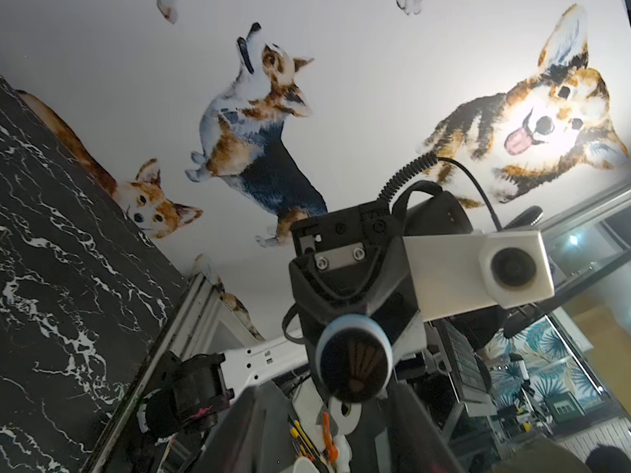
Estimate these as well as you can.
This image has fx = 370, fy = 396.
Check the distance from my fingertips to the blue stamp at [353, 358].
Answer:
roughly 5.0 cm
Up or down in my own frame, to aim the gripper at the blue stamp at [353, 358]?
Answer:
down
